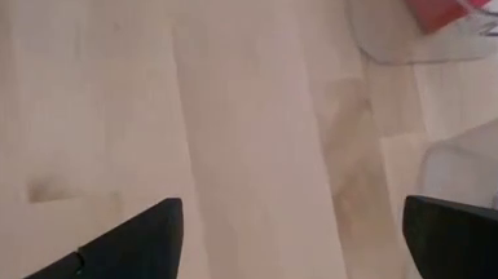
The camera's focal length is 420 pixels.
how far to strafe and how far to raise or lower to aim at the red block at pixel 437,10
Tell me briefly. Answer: Move 12.8 cm right and 4.0 cm up.
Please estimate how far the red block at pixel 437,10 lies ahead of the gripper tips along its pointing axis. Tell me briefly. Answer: About 24.6 cm, forward only.
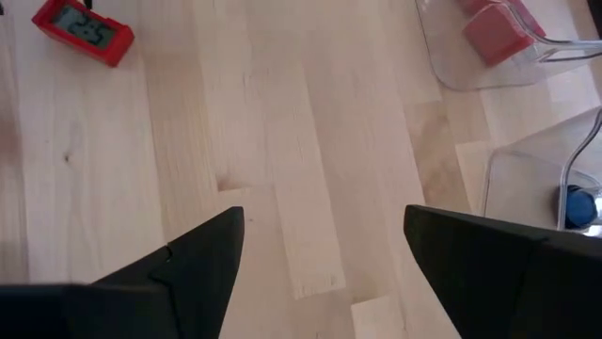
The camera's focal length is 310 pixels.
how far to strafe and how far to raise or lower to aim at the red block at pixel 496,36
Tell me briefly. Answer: Move 18.9 cm right and 7.4 cm up.
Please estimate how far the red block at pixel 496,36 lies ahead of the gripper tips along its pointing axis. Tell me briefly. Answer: About 24.1 cm, forward only.
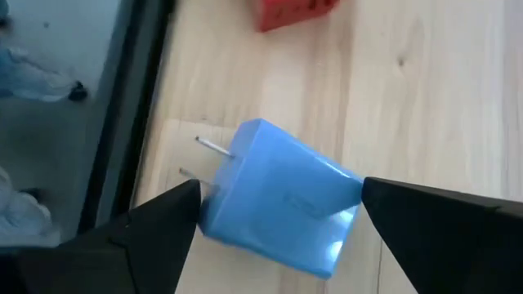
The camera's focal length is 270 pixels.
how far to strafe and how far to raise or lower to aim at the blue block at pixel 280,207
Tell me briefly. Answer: Move 0.3 cm left and 0.0 cm down.
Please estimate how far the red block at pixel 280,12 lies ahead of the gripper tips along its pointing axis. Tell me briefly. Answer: About 5.0 cm, forward only.
